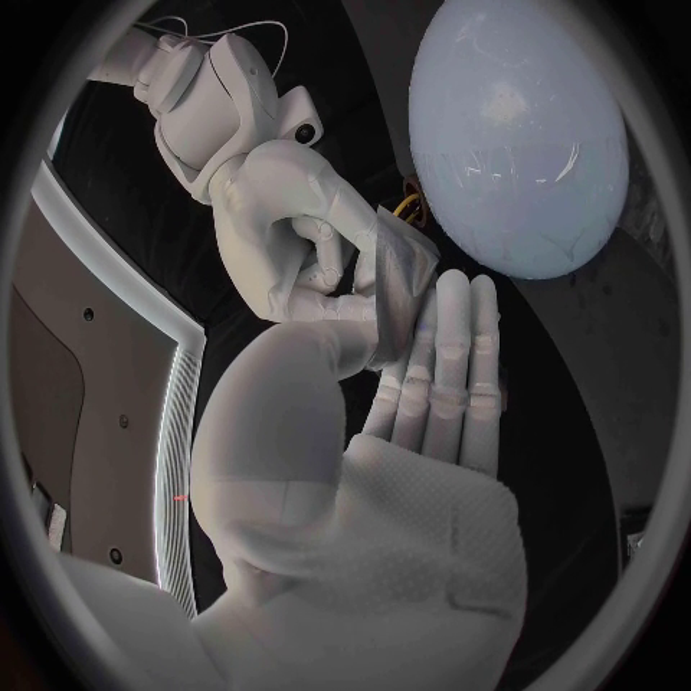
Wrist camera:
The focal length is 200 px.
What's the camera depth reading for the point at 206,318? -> I'd say 133.7 centimetres.
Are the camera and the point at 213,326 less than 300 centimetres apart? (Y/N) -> Y.
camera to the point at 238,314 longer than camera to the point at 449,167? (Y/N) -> Y.
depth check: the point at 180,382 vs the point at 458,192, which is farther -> The point at 180,382 is the farther one.
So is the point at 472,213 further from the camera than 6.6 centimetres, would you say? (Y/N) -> Y.
